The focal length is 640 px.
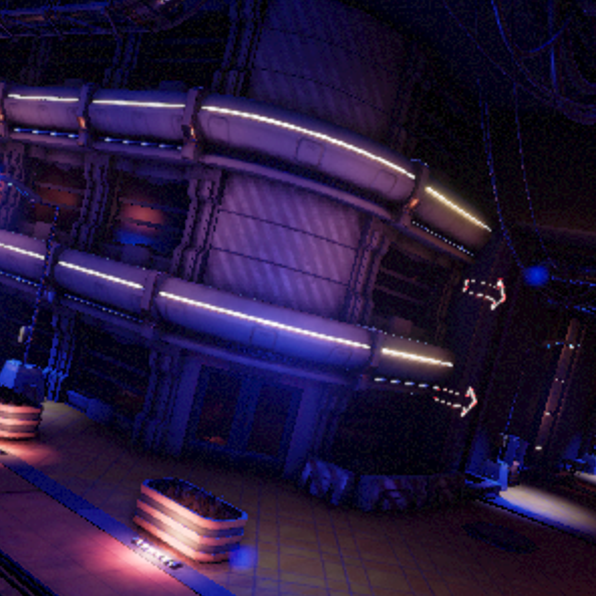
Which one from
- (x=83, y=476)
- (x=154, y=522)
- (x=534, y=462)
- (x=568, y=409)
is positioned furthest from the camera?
(x=568, y=409)

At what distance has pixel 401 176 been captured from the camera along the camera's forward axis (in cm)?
1736

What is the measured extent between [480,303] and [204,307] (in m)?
9.46

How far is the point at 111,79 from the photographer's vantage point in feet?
71.6

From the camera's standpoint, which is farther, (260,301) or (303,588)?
(260,301)

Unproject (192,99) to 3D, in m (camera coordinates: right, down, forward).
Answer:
(-2.42, -4.74, 17.63)

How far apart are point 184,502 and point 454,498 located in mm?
10523

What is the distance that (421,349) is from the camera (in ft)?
65.0

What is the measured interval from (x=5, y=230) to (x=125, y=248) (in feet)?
18.6

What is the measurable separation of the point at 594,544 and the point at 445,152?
13156 mm

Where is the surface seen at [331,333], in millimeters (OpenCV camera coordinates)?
(931, 981, 16903)

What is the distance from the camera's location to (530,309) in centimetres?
2505

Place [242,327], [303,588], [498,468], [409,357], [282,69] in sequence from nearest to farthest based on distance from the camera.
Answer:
[303,588]
[242,327]
[282,69]
[409,357]
[498,468]

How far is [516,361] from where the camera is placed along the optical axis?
2508 cm

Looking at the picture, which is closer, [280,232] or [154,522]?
[154,522]

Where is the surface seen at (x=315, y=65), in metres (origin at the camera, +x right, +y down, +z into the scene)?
(0.60, -5.72, 17.51)

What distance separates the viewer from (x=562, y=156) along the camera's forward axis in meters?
20.1

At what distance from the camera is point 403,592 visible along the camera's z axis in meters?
11.6

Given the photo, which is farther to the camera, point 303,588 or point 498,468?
point 498,468

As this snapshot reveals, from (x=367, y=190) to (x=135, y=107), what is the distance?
671 centimetres

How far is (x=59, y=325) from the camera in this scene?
2174 centimetres

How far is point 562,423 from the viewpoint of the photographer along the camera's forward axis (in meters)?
30.9

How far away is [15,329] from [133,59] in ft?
32.7
